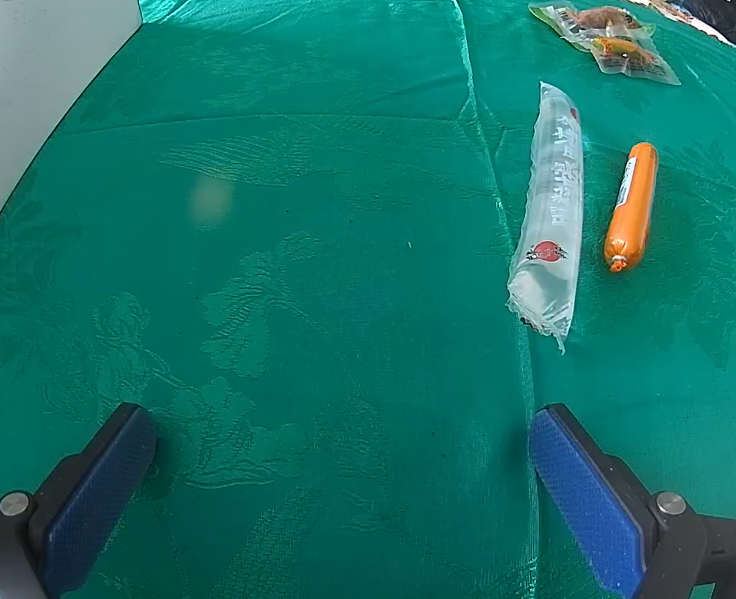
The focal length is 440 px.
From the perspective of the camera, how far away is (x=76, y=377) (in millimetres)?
115

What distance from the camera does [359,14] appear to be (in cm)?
27.3

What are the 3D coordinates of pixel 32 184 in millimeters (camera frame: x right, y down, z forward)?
(-161, -54, 163)

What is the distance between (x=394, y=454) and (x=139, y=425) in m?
0.066

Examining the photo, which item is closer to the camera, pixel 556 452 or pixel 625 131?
pixel 556 452

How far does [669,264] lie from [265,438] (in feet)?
0.544

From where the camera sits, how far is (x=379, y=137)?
18.4 cm

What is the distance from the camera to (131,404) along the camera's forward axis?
10.2 centimetres

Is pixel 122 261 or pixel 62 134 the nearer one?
pixel 122 261

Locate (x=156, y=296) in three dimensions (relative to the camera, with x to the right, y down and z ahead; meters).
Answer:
(-0.069, 0.000, 0.133)

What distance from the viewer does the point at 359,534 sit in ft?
0.323

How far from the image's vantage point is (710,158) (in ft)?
0.671

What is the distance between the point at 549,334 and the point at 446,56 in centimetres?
18.9

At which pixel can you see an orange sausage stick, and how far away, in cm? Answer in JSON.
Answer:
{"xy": [633, 204], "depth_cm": 14.9}

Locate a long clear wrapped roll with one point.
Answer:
(547,211)

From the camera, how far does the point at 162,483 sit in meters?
0.101

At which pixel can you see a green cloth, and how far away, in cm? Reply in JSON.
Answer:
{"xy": [298, 219], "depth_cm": 15.5}

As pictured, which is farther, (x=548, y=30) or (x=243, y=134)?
(x=548, y=30)

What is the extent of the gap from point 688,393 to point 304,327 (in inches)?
5.21

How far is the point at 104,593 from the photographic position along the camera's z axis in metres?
0.081
